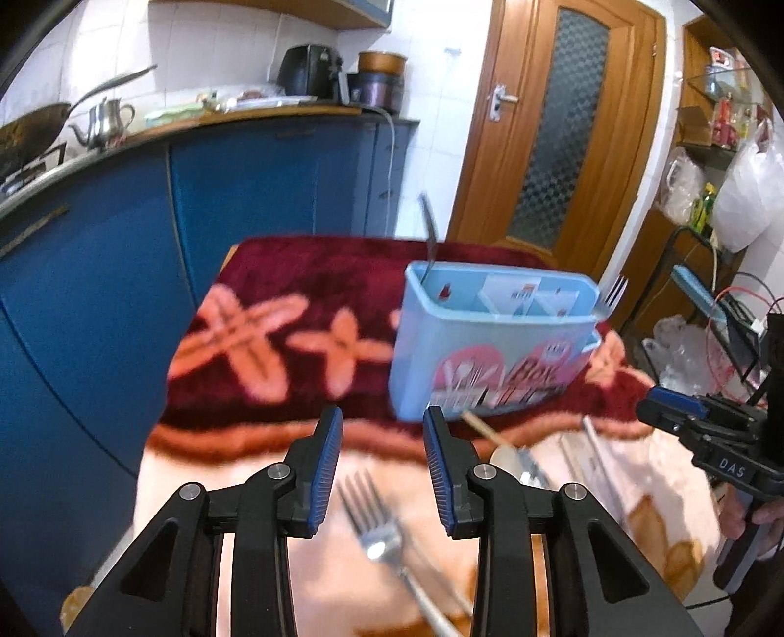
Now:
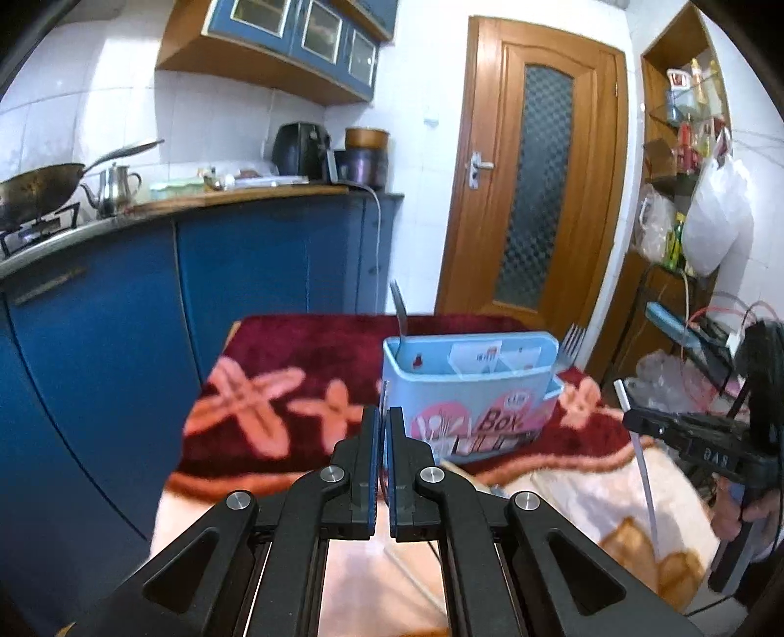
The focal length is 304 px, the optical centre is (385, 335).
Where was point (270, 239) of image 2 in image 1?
[274, 160]
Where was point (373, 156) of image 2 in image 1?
[388, 80]
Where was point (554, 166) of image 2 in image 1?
[582, 110]
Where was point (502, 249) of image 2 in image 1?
[521, 184]
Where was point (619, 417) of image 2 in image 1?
[642, 380]
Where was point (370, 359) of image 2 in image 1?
[382, 287]
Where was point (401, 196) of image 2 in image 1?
[416, 122]
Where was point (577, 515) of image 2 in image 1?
[601, 487]
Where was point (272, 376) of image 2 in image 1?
[270, 304]
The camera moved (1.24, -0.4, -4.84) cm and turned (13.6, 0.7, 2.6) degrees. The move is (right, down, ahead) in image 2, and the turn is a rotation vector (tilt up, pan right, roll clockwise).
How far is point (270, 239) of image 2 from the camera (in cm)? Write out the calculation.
In image 1: (274, 160)
Lens distortion: too large to triangulate
Estimated depth ≈ 73.8 cm
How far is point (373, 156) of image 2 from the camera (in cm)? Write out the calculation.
In image 1: (388, 80)
Lens distortion: too large to triangulate
Estimated depth ≈ 123.9 cm
